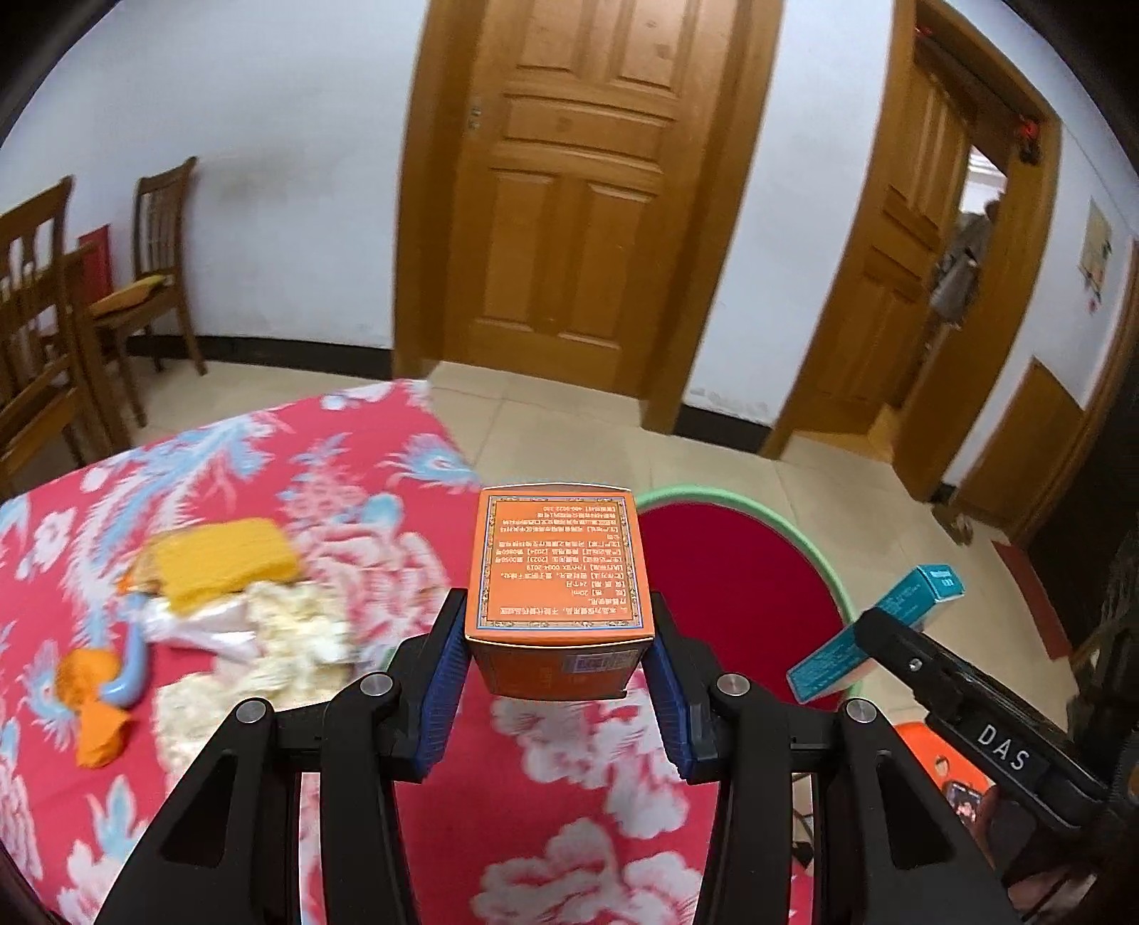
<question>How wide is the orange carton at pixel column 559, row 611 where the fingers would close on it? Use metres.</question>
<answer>I'd say 0.043 m.</answer>
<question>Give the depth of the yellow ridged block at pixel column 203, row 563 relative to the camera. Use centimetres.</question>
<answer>The yellow ridged block at pixel column 203, row 563 sits about 17.1 cm away.</answer>
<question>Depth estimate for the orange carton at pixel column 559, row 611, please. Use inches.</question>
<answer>It's 3.9 in away.</answer>
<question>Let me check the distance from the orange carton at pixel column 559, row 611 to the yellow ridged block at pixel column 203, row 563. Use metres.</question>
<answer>0.199 m or so.</answer>
